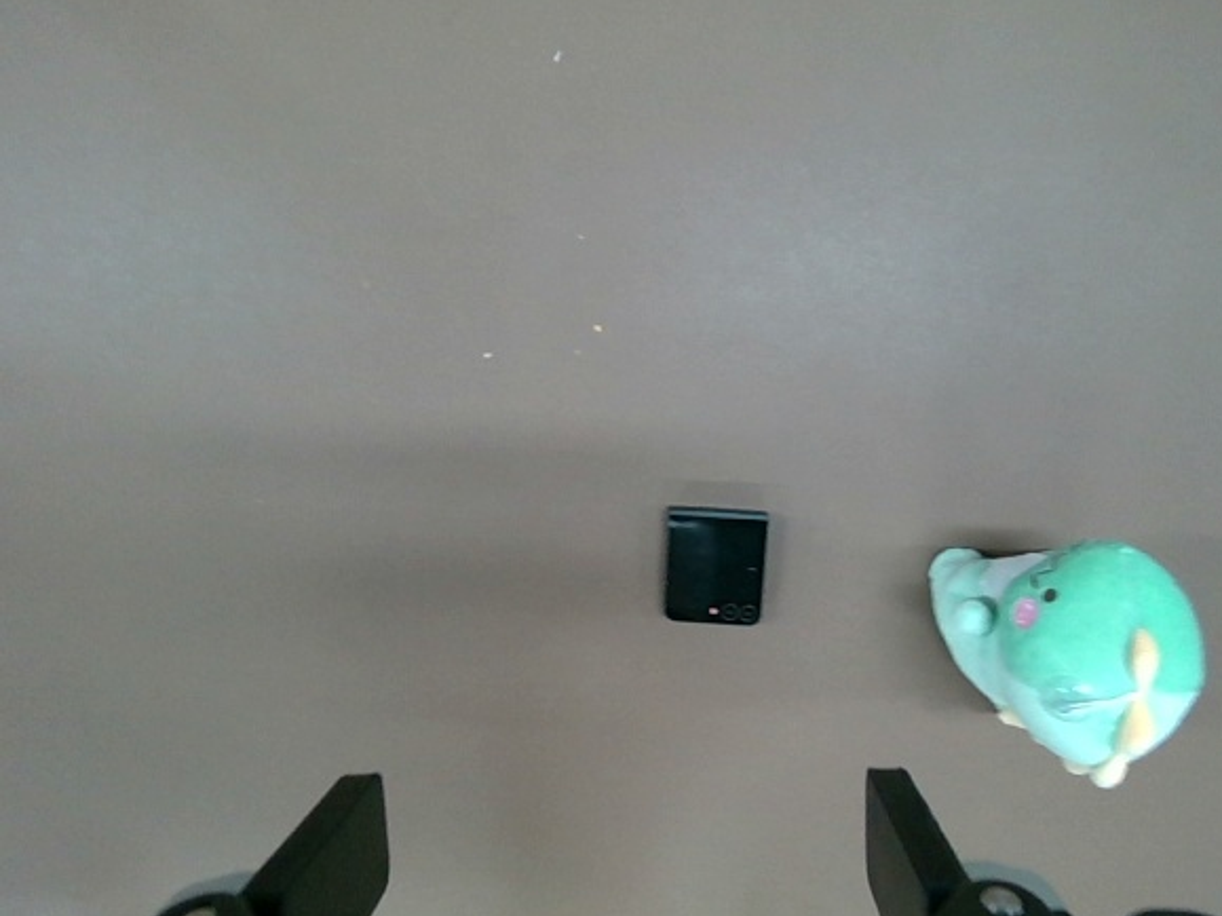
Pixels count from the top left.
distance from camera to the black phone? (in cm) Tell me briefly. Answer: 58.3 centimeters.
In this image, is the black phone narrower than 20 centimeters? Answer: Yes.
